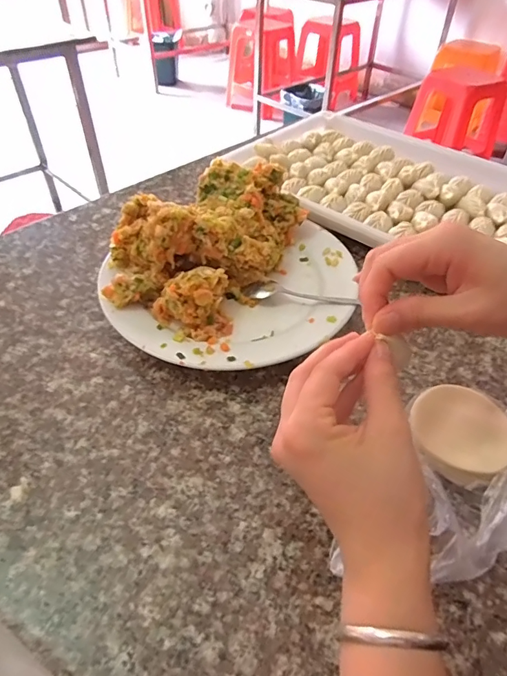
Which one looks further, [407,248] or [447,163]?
[447,163]

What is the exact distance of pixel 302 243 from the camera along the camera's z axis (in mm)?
493

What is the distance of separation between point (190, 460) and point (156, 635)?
10.8cm

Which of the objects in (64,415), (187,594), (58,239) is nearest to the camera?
(187,594)

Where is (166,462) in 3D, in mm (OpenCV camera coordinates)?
(-63, 91, 330)

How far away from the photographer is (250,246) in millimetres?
422

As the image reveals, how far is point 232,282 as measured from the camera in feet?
1.45

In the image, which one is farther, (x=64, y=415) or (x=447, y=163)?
(x=447, y=163)

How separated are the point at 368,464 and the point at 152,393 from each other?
0.21 metres

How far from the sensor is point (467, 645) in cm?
25.4

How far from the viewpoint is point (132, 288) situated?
1.342 feet

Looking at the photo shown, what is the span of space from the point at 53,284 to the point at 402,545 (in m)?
0.41

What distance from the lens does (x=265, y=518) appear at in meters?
0.30

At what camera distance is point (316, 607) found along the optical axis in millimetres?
267

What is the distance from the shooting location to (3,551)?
28.8cm

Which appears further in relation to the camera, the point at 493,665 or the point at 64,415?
the point at 64,415

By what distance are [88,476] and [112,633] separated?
0.10 metres

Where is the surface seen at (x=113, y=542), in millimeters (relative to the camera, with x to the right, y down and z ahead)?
(-89, 130, 292)

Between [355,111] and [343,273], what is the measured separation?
2334 mm

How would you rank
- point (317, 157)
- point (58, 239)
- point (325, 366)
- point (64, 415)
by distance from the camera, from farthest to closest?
point (317, 157) → point (58, 239) → point (64, 415) → point (325, 366)

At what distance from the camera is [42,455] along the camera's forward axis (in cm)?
33.4

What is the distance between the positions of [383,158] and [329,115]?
0.15 meters

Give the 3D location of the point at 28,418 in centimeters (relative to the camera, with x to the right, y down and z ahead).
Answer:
(-17.4, 6.3, 35.5)
